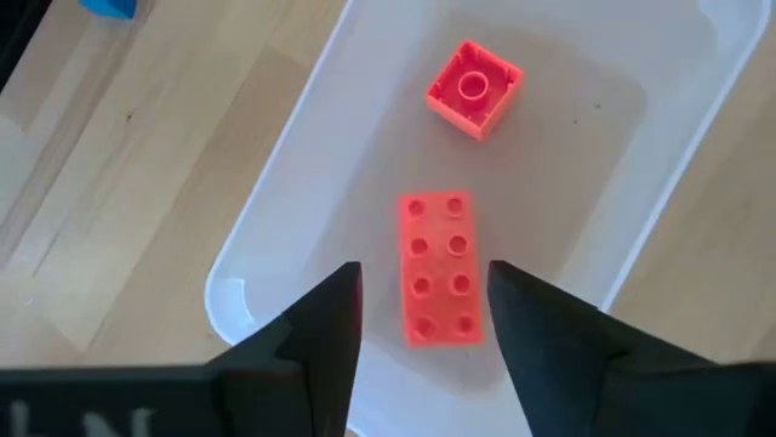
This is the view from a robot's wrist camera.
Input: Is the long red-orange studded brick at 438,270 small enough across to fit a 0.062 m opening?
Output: yes
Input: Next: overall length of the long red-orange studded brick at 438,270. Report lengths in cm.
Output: roughly 6.4 cm
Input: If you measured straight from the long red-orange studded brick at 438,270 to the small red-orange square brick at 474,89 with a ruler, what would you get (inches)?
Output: roughly 3.4 in
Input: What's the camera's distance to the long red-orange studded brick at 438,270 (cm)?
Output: roughly 16.8 cm
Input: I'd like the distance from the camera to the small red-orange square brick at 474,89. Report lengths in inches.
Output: roughly 7.3 in
